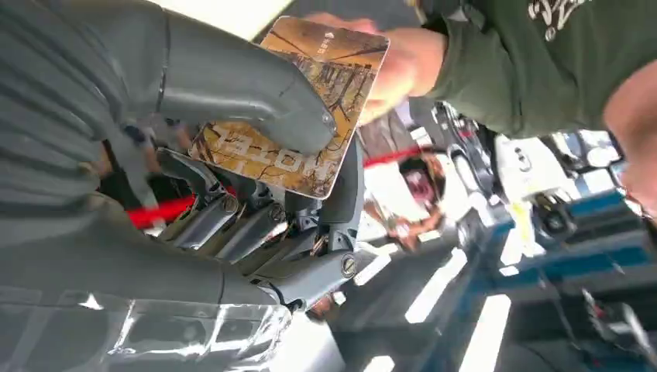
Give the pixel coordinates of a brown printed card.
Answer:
(350, 84)

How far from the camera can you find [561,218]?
189.1cm

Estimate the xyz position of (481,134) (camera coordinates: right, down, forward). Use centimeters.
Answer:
(87.8, -31.3, 193.2)

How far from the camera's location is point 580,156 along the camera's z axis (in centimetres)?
188.0

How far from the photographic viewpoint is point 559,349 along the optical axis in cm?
288.2

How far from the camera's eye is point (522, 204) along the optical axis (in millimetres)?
1876

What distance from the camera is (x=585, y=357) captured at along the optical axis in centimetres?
182.4

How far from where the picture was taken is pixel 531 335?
313.9 cm

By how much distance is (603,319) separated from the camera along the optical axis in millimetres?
1795

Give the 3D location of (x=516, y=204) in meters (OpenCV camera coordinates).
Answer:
(1.058, 0.094, 1.889)

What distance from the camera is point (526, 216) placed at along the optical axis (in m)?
1.892

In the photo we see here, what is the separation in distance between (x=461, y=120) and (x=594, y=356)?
4.861ft
